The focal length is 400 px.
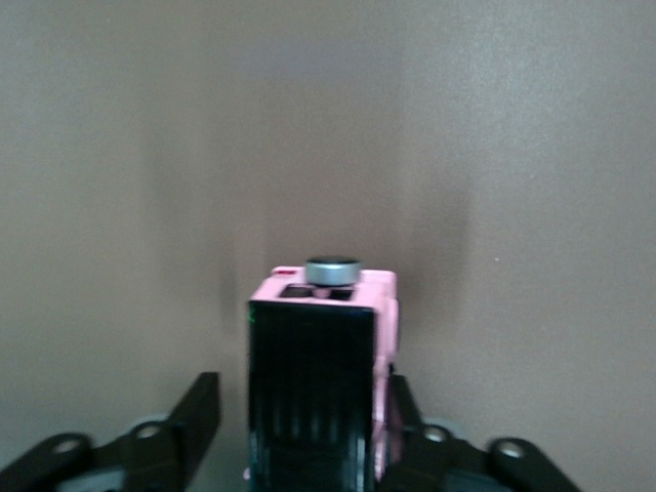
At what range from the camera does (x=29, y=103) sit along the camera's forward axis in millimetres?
187

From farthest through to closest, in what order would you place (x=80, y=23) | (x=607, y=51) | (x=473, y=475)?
(x=80, y=23), (x=607, y=51), (x=473, y=475)

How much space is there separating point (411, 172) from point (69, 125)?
159mm

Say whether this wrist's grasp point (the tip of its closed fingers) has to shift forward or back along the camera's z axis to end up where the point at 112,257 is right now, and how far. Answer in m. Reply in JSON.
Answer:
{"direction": "forward", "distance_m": 0.023}

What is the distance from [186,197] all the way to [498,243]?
0.133 metres

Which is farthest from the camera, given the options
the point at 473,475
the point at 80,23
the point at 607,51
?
the point at 80,23

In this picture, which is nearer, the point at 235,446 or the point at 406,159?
the point at 406,159

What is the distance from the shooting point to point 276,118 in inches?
6.45

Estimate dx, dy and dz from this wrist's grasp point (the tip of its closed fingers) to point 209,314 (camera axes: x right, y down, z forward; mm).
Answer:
(-44, -29, 16)

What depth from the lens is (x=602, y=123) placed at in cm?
14.4

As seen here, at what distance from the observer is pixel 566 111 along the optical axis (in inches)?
5.71

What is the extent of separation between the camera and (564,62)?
14.3 centimetres

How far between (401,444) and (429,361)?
5.4cm

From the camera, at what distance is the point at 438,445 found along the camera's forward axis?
10.7 centimetres

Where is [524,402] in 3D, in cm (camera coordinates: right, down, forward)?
(7.9, 6.3, 16.0)

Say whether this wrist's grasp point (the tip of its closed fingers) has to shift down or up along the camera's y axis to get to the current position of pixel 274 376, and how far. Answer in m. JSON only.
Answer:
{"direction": "up", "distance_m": 0.021}

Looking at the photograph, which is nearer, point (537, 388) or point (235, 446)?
point (537, 388)

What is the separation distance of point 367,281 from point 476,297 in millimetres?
53

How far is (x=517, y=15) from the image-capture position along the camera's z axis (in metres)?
0.144

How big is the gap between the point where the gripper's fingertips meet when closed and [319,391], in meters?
0.053

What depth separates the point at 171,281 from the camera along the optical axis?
0.598 ft

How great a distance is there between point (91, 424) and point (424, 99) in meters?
0.219

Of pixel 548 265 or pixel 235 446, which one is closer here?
pixel 548 265

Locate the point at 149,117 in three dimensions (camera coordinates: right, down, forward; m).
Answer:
(-0.081, -0.058, 0.175)

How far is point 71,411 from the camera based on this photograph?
200 mm

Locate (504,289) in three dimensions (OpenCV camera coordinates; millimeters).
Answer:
(69, 17, 157)

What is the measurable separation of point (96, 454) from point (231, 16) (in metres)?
0.164
